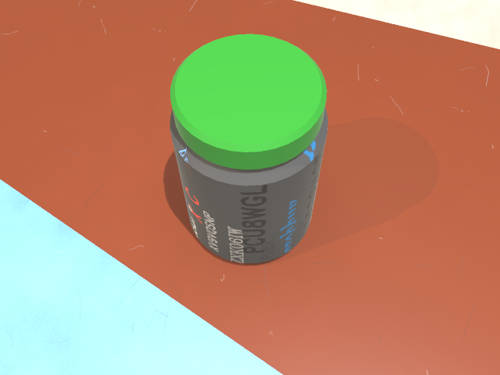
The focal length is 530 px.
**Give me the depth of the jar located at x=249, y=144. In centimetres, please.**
18.5 centimetres

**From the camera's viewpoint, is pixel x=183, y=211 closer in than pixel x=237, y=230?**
No

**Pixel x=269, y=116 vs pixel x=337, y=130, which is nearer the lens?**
Pixel x=269, y=116

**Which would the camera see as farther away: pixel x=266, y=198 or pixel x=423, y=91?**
Pixel x=423, y=91

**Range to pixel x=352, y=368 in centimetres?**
23.9 centimetres

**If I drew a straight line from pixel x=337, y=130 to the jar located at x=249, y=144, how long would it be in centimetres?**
13.8 centimetres

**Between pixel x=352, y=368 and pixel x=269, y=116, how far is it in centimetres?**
12.5 centimetres

